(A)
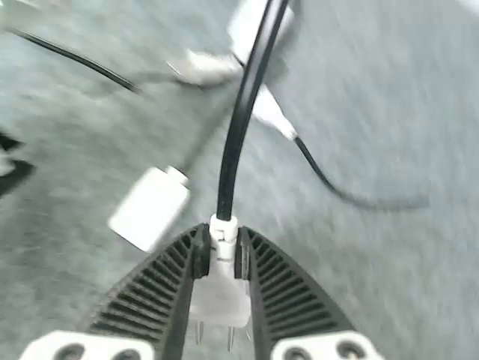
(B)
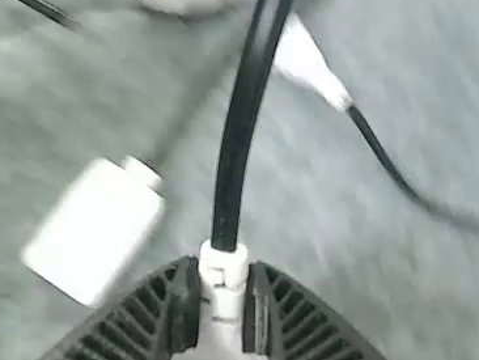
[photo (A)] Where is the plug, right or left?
left
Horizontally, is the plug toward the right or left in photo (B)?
left
